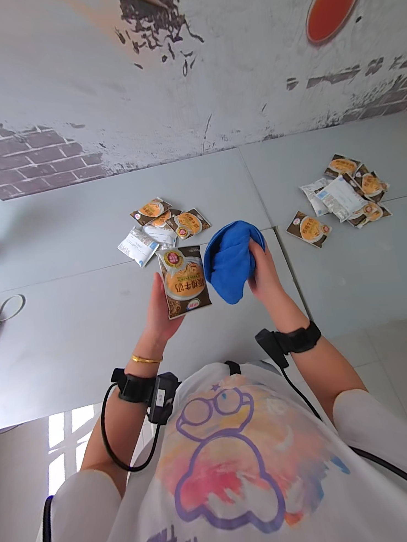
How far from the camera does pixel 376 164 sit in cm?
113.9

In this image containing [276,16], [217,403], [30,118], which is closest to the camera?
[217,403]

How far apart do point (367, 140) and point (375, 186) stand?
0.771 m

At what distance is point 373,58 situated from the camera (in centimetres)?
61.1

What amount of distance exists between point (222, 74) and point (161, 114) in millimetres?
215

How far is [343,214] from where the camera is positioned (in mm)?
626

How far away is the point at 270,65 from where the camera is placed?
0.557 meters

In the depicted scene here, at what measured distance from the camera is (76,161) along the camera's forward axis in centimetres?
68.7

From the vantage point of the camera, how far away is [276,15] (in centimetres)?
46.7

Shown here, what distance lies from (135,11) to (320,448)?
83.6cm

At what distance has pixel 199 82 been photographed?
0.559 m

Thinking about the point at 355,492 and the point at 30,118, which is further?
the point at 30,118

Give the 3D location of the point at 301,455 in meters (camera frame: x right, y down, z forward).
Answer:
(0.099, 0.186, 0.186)

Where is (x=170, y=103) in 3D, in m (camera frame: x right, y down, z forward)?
(-0.106, -0.534, 0.588)

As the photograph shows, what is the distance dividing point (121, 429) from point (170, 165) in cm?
101.9

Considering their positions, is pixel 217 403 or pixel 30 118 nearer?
pixel 217 403

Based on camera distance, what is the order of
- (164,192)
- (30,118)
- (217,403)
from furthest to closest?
1. (164,192)
2. (30,118)
3. (217,403)

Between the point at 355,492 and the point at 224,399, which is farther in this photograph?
the point at 224,399

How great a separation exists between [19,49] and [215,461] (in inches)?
33.60

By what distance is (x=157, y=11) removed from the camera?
0.418 meters

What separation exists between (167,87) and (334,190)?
62.1 cm

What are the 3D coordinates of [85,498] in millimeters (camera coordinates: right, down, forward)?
(-124, 240, 194)

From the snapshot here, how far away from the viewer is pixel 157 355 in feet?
1.105
